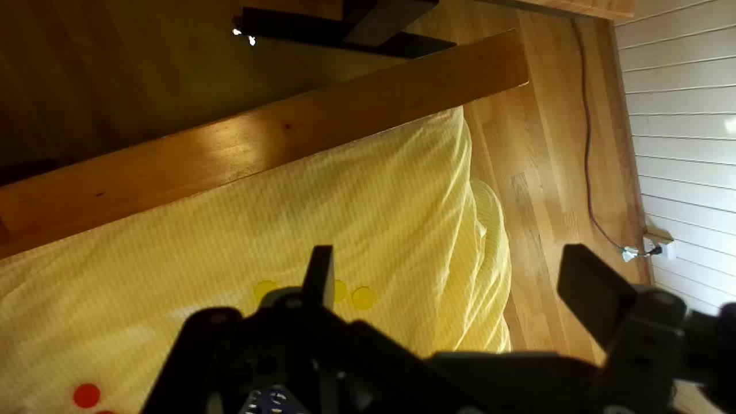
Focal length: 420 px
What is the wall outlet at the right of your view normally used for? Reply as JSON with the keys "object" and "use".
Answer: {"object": "wall outlet", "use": "supplying electricity to plugged-in devices"}
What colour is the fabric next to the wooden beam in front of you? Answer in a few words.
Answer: Mostly yellow.
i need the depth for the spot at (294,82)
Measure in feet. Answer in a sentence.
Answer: The photo places the spot at (294,82) at a depth of 3.6 ft.
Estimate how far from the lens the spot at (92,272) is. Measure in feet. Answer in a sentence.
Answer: The camera is separated from the spot at (92,272) by 1.7 ft.
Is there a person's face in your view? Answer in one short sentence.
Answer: No, I can't see a person's face.
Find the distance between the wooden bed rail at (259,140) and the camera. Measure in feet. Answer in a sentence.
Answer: The camera is separated from the wooden bed rail at (259,140) by 1.6 ft.
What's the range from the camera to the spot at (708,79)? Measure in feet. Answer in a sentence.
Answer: The range from the camera to the spot at (708,79) is 4.3 ft.
